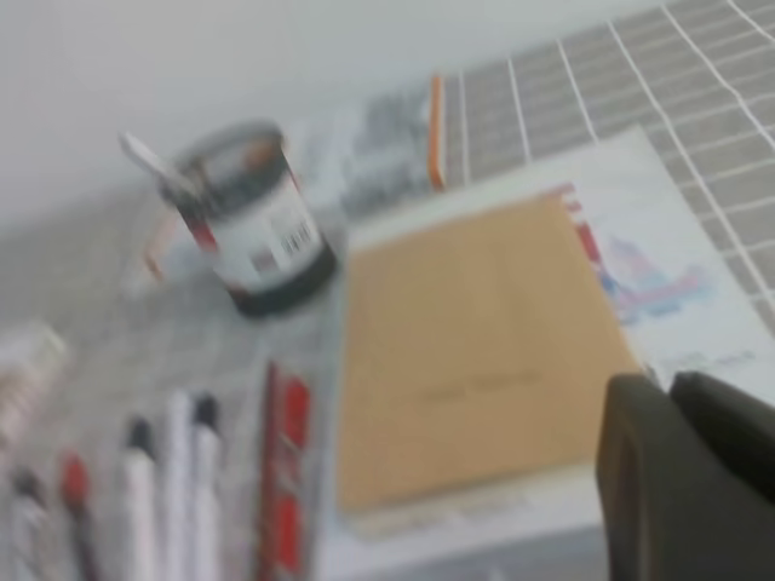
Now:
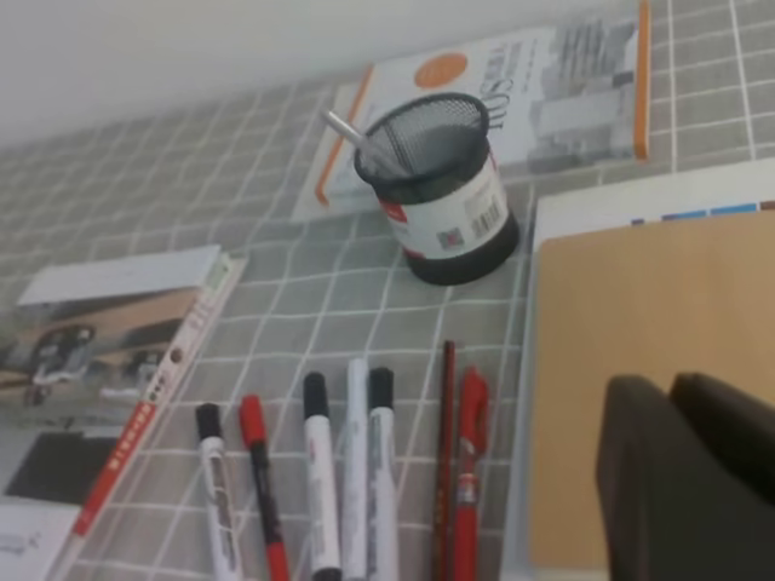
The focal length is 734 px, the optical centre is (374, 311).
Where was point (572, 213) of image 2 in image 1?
[379, 234]
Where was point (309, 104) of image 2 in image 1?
[148, 205]
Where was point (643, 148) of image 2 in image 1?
[438, 175]
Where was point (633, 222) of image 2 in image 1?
[431, 228]
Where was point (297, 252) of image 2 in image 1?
[129, 323]
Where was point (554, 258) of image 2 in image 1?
[361, 266]
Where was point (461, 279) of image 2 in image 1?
[281, 306]
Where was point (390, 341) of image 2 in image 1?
[217, 376]
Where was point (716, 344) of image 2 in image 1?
[501, 299]
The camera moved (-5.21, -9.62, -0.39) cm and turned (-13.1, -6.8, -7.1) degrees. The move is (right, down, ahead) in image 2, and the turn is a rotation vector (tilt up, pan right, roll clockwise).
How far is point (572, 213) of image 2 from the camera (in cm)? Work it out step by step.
Same point in image 1: (379, 234)
Lens distortion: small
Without the rotation = (379, 234) rotated by (13.1, 6.8, 7.1) degrees = (490, 63)
Disparity in y = 63 − 213 = -150 px
Pixels from centre = 63 − 311 = -248 px
Depth = (focal length × move down − pixels from centre × move ahead) ÷ disparity = (734 × (-9.62) − (-248) × (-0.39)) ÷ (-150) = (-7061.08 − 96.72) ÷ (-150) = -7157.8 ÷ (-150) = 47.7 cm
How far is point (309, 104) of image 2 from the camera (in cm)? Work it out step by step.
Same point in image 1: (148, 205)
Lens distortion: small
Without the rotation = (148, 205) rotated by (13.1, 6.8, 7.1) degrees = (255, 7)
Disparity in y = 7 − 104 = -97 px
Pixels from centre = 7 − 311 = -304 px
Depth = (focal length × move down − pixels from centre × move ahead) ÷ disparity = (734 × (-9.62) − (-304) × (-0.39)) ÷ (-97) = (-7061.08 − 118.56) ÷ (-97) = -7179.64 ÷ (-97) = 74.0 cm
